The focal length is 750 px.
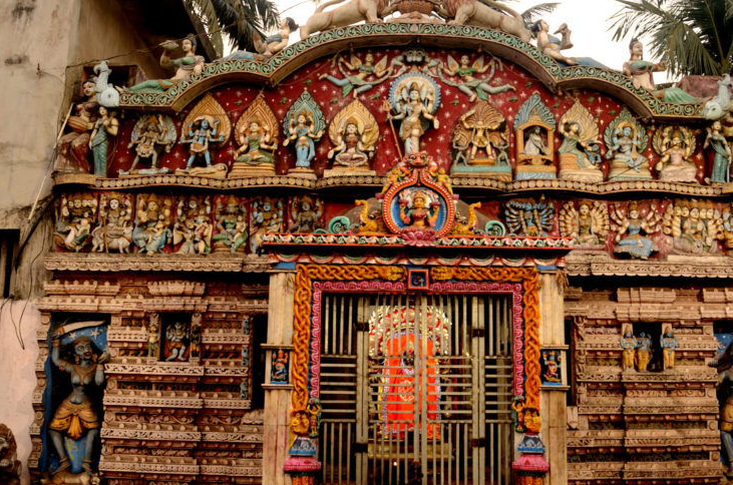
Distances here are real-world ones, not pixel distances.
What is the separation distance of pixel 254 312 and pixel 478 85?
4.92m

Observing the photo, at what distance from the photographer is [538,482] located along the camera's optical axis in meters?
8.23

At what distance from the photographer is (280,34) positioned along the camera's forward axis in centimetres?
1201

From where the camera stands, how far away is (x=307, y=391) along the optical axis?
8.61m

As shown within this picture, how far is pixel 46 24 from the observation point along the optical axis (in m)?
12.4

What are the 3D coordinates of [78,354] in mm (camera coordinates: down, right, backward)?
(1621, -4138, -11143)

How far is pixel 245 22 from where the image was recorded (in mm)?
19848

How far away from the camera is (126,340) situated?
11.2 meters

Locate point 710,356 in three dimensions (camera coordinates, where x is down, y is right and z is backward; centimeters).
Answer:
(170, 514, -1089)

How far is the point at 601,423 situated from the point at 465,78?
18.6 feet

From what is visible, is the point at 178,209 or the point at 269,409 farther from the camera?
the point at 178,209

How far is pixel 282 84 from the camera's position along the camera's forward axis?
1215cm

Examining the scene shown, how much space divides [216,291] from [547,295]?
16.7 ft

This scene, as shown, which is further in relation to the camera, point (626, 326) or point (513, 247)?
point (626, 326)

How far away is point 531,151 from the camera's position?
11584 mm

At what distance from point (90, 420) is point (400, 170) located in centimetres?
585

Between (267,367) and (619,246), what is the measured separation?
18.9 feet

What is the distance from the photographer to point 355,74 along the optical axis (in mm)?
12059

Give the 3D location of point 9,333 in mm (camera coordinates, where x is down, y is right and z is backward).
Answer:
(1331, -5181, -11335)

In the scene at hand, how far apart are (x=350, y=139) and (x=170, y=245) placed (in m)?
3.13

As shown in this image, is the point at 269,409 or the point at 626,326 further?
the point at 626,326
